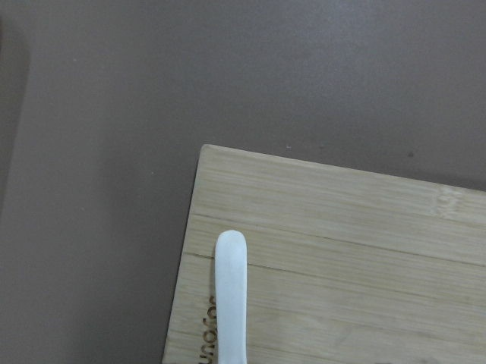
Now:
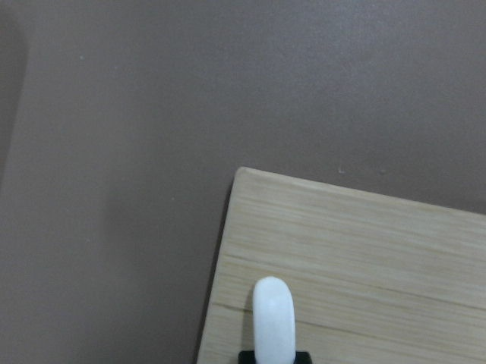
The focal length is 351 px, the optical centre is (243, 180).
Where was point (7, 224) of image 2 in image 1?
out of view
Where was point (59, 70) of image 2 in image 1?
[38, 11]
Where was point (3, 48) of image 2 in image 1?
out of view
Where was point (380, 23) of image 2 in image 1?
out of view
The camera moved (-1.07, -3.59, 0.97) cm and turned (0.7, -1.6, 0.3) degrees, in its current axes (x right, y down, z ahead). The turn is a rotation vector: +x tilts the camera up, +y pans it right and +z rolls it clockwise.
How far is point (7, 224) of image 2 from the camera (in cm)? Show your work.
Match in image 1: out of view, so can't triangulate
Depth ≈ 21.4 cm
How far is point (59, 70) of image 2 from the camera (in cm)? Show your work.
Match in image 1: (38, 11)
Lens distortion: small
Without the rotation = (38, 11) rotated by (-0.7, 1.6, -0.3) degrees = (51, 20)
Shift in y = 20 - 70 = -50 px
Pixels from centre = 20 - 180 = -160 px
Depth = (focal length × move down - pixels from centre × move ahead) / shift = (351 × (-3.59) - (-160) × 0.97) / (-50) = (-1260.09 - (-155.2)) / (-50) = -1104.89 / (-50) = 22.1 cm
